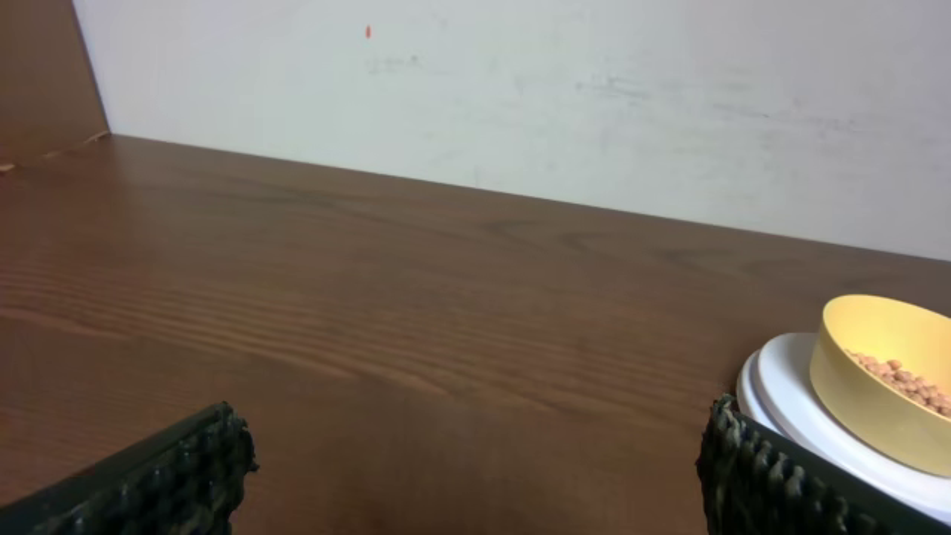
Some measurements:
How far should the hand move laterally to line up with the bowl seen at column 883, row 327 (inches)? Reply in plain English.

The lateral move that lines the hand up with the bowl seen at column 883, row 327 is 10.7 inches right.

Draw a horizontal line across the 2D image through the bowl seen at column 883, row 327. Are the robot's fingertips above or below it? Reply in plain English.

The robot's fingertips appear below the bowl seen at column 883, row 327 in the 2D image.

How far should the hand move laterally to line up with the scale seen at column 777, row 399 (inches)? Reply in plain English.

The lateral move that lines the hand up with the scale seen at column 777, row 399 is 7.3 inches right.

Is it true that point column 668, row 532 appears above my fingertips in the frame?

No.

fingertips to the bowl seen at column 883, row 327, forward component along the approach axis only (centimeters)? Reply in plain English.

Looking down the gripper's axis, the fingertips are behind the bowl seen at column 883, row 327 by 20.2 centimeters.

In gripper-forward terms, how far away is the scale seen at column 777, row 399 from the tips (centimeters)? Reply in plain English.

The forward offset of the scale seen at column 777, row 399 from the gripper's fingertips along the tool axis is 16.1 centimeters.

